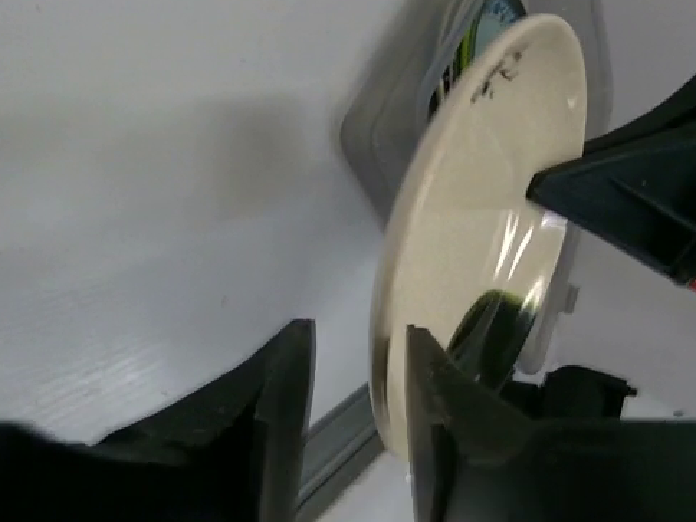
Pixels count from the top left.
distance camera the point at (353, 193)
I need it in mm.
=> 407
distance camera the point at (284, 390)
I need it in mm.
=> 102
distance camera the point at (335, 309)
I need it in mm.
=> 397
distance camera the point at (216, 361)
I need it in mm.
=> 314
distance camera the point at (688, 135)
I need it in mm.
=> 222
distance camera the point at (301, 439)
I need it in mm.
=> 128
